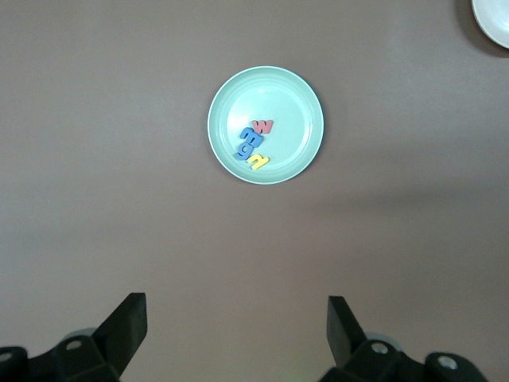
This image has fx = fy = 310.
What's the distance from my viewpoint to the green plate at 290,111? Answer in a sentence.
From the viewpoint of this photo, the green plate at 290,111 is 21.2 inches away.

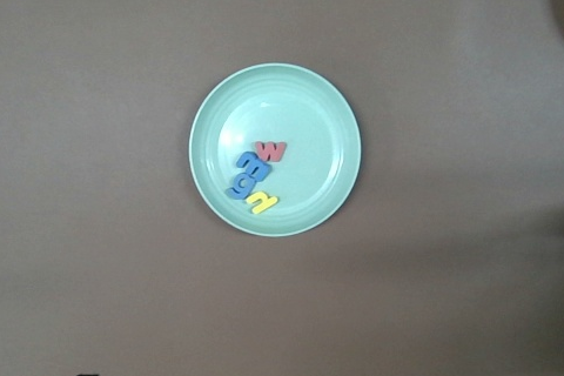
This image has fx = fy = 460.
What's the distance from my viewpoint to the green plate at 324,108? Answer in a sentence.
From the viewpoint of this photo, the green plate at 324,108 is 20.9 inches away.

